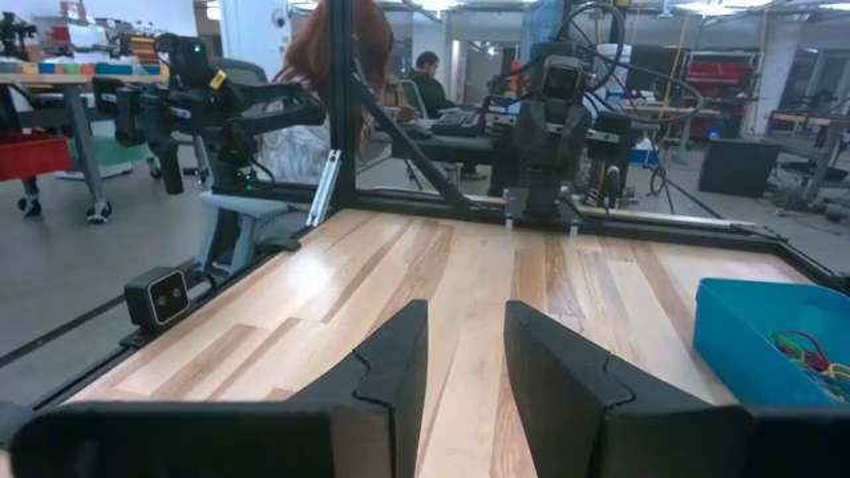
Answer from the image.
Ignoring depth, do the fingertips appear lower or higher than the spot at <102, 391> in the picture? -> higher
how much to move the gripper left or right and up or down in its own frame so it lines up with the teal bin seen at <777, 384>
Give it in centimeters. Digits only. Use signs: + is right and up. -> (24.3, -14.8)
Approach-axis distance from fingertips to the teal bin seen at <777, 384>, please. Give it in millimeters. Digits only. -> 156
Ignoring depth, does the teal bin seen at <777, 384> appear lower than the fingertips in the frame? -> yes
